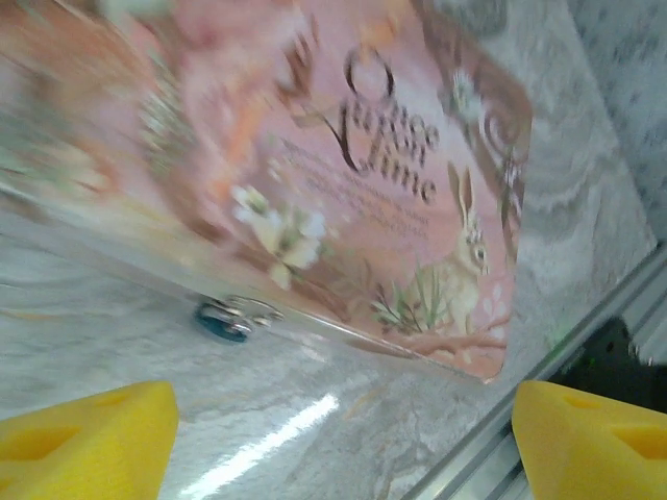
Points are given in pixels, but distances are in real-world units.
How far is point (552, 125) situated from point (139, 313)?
1.398ft

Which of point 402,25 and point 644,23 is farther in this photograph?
point 644,23

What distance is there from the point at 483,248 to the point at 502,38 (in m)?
0.31

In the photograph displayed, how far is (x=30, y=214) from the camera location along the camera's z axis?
0.365 feet

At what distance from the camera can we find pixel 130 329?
18.8 cm

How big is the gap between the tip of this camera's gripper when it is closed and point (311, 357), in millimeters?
144

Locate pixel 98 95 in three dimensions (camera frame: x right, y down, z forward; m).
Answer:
(-0.071, -0.046, 0.119)

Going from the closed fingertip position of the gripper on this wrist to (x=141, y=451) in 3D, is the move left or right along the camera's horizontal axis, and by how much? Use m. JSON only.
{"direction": "left", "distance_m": 0.040}

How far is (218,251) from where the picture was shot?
5.16 inches

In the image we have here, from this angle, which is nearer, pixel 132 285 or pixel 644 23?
pixel 132 285

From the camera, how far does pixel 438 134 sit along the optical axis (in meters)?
0.20

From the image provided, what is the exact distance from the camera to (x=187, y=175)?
13.0 cm

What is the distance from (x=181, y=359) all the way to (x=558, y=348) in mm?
316

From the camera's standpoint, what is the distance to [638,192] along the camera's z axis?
55.1 cm

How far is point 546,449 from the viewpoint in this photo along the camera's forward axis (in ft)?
0.26

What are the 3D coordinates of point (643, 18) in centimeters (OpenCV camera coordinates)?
(37.2, -28.3, 49.4)

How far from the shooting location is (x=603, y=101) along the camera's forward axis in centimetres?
54.9

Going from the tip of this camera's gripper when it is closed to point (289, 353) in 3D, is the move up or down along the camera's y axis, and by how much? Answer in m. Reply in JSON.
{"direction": "down", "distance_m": 0.022}

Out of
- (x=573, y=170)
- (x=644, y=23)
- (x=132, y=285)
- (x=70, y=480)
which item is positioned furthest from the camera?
(x=644, y=23)

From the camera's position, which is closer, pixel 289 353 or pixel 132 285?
pixel 132 285

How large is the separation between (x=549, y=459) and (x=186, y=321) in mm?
169

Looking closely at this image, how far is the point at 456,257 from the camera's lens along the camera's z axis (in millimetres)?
188

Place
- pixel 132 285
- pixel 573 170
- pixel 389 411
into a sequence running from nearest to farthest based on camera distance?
pixel 132 285 → pixel 389 411 → pixel 573 170

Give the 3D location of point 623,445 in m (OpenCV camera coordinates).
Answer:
(0.044, 0.030, 0.063)

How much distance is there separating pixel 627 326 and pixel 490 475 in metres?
0.26

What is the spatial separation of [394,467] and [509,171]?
18.7 cm

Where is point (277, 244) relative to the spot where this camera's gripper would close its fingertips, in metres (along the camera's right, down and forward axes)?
(-0.022, -0.037, 0.050)
